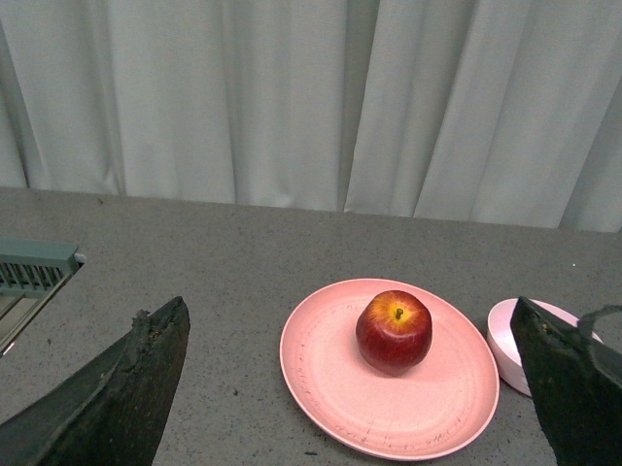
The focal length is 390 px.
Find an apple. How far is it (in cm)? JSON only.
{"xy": [394, 325], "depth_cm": 38.4}
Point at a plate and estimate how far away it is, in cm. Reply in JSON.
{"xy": [426, 413], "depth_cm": 38.2}
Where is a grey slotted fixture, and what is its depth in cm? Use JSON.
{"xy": [35, 267], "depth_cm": 58.3}
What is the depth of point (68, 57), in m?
0.603
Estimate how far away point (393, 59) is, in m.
0.556
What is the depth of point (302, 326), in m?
0.455
